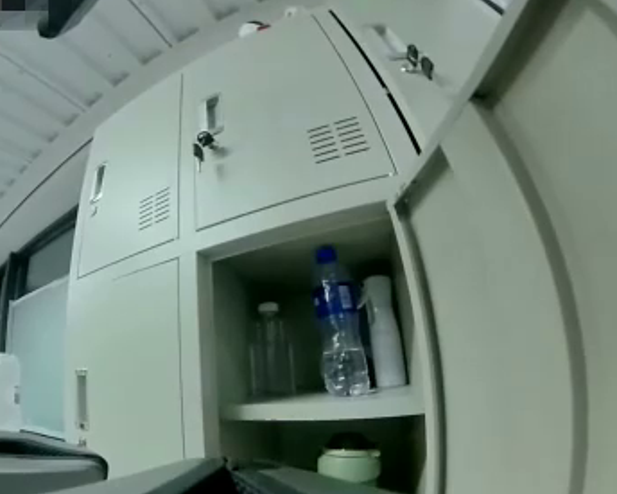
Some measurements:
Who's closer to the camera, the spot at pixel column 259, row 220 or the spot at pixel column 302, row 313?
the spot at pixel column 259, row 220
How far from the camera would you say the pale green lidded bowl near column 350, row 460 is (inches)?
roughly 11.4 in
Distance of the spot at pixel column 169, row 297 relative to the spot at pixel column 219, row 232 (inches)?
roughly 4.4 in
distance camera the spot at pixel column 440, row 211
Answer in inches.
roughly 9.8 in
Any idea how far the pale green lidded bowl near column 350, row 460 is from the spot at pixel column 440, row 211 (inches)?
roughly 12.1 in
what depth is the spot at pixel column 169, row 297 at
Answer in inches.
roughly 12.9 in
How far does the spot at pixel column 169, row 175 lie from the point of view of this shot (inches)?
roughly 16.4 in
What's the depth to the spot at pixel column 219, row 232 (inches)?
roughly 13.6 in
